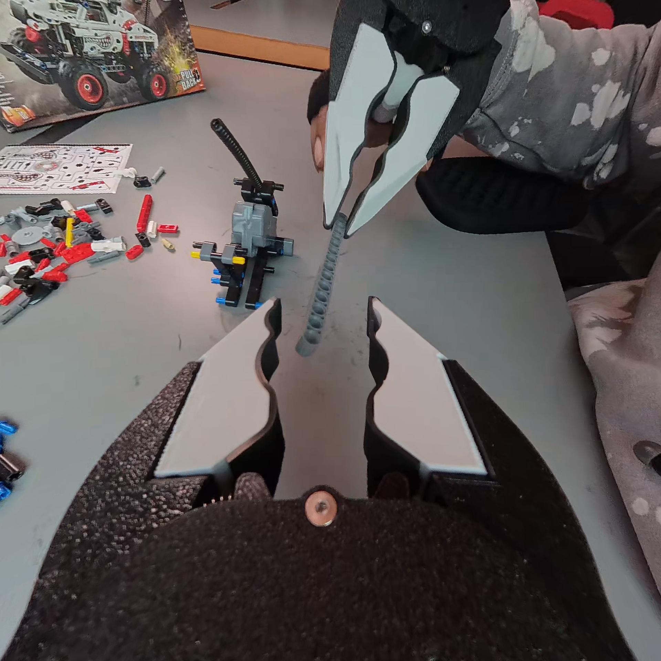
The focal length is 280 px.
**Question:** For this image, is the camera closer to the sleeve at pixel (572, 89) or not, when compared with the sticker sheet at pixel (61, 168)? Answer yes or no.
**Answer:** yes

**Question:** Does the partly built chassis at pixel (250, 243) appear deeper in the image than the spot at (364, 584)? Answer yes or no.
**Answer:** yes

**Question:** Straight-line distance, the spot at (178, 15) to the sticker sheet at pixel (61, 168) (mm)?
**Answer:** approx 268 millimetres

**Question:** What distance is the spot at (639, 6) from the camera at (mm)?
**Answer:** Somewhere near 678 millimetres.

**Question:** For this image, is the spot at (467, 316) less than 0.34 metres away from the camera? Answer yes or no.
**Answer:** yes

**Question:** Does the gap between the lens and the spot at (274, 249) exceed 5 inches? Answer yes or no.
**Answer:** yes

